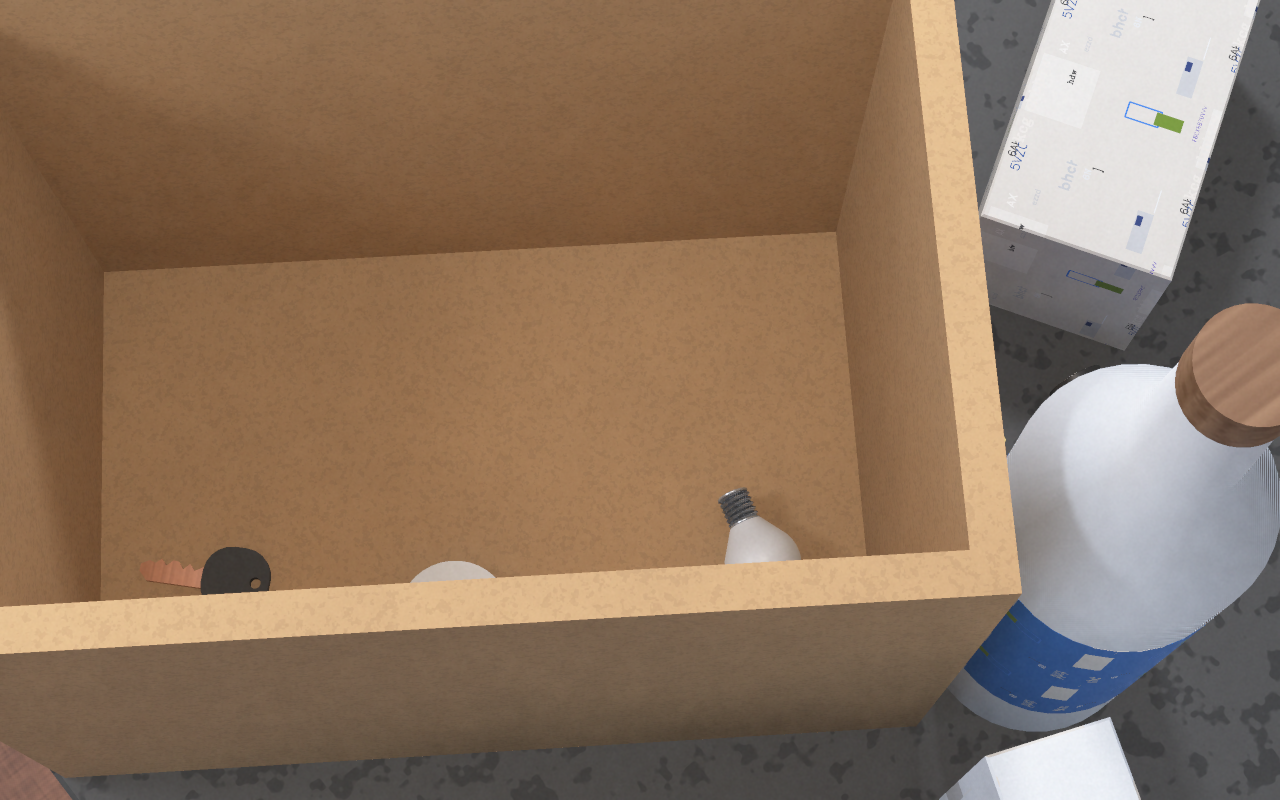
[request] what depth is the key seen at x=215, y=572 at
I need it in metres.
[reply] Approximately 0.798 m.
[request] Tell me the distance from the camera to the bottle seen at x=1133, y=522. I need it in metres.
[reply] Approximately 0.581 m.
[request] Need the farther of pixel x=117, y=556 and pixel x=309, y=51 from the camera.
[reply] Pixel x=117, y=556.
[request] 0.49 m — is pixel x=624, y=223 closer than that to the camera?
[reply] No.
